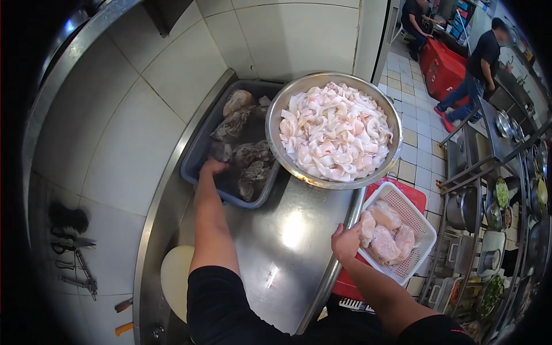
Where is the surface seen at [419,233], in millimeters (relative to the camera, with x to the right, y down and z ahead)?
(678, 309, 714)

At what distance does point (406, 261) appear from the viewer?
0.679 m

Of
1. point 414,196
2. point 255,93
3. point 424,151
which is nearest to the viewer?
point 255,93

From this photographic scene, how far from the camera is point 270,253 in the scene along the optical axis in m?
0.588

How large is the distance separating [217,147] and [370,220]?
706 mm

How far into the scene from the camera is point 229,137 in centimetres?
66.1

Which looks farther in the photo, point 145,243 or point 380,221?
point 380,221

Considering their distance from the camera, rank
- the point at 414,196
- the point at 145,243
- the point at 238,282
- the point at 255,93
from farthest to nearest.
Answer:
the point at 414,196, the point at 255,93, the point at 145,243, the point at 238,282

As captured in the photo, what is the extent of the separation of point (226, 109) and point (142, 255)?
702 mm

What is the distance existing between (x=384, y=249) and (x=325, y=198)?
1.326 ft

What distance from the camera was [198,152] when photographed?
621mm

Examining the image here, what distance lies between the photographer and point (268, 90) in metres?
0.696

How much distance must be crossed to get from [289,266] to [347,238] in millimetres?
226

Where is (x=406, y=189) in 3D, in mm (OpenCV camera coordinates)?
(646, 76, 834)

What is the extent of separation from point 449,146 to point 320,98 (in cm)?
164.4

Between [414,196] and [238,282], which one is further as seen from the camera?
[414,196]

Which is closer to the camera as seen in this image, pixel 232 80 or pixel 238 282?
pixel 238 282

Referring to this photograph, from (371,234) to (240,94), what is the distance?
0.841 m

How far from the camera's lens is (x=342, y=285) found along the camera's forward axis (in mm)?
684

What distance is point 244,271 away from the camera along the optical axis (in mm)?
576

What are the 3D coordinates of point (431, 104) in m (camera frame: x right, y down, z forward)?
(1.801, -0.911, 1.587)

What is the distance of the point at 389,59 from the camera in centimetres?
186.3

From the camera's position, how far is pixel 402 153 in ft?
4.813
